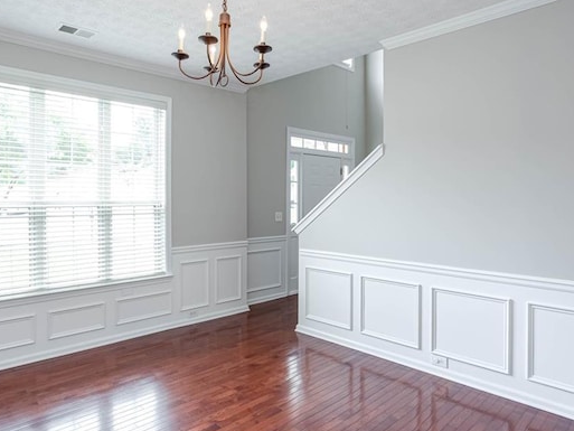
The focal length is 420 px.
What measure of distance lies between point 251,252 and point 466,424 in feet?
11.4

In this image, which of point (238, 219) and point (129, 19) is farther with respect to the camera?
point (238, 219)

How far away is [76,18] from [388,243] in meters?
3.19

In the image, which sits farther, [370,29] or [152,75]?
[152,75]

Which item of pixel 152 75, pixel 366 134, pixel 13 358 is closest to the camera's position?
pixel 13 358

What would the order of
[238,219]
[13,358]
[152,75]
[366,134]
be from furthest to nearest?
[366,134] > [238,219] > [152,75] > [13,358]

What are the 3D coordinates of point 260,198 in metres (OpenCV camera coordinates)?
(-0.38, -0.24, 5.84)

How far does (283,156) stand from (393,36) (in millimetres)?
2724

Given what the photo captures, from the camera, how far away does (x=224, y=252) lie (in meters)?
5.12

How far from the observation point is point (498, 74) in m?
3.20

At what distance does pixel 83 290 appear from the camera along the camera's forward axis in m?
3.91

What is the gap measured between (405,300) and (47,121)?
3566 mm

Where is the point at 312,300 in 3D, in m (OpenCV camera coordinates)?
(0.27, 0.90, 4.47)

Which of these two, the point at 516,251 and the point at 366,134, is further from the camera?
the point at 366,134

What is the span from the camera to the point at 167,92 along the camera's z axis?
4510 millimetres

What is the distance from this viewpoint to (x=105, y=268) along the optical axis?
4.10 meters

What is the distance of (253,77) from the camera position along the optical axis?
16.2ft

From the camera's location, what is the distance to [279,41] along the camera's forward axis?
3731mm

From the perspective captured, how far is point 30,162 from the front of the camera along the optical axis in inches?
140

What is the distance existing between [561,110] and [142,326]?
4.12 meters

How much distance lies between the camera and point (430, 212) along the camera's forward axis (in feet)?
11.8

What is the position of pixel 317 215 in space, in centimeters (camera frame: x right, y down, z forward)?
(31, 0, 437)

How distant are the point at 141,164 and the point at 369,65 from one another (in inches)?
200
